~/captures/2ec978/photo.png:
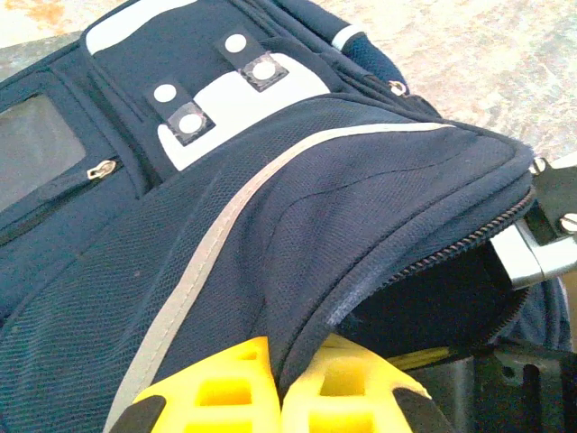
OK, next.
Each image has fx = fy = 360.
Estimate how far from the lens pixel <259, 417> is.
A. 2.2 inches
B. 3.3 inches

A.

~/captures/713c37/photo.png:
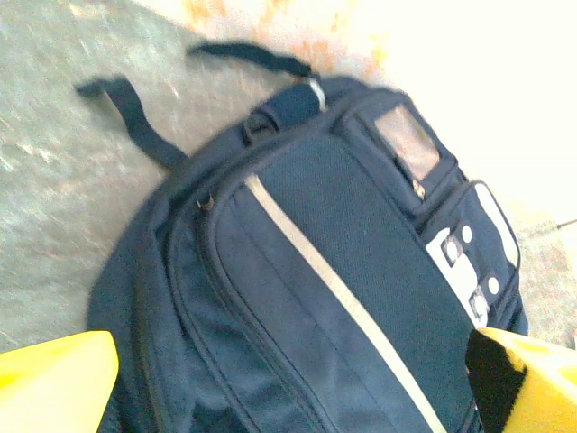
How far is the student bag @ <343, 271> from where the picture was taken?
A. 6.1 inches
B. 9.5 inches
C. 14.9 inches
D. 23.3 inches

B.

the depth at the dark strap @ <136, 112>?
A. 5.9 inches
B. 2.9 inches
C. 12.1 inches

C.

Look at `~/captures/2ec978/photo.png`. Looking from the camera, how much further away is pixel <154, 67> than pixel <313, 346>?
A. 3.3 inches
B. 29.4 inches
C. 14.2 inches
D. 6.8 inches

D.

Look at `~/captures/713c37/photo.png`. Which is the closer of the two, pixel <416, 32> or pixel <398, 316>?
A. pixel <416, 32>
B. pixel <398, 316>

B.

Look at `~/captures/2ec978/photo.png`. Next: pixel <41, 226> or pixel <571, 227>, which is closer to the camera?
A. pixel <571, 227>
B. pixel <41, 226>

A.

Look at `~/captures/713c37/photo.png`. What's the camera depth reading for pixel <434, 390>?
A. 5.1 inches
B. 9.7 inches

B.

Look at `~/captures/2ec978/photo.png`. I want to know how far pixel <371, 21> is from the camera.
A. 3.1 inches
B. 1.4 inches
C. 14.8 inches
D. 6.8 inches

C.

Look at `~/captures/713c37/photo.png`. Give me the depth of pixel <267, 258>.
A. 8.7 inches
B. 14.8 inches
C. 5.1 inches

A.

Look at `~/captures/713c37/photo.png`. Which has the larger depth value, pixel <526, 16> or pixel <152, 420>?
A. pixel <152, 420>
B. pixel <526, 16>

B.

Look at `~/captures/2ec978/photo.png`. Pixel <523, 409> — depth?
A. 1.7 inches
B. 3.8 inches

B.

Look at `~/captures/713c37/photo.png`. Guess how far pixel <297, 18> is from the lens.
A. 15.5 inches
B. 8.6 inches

A.

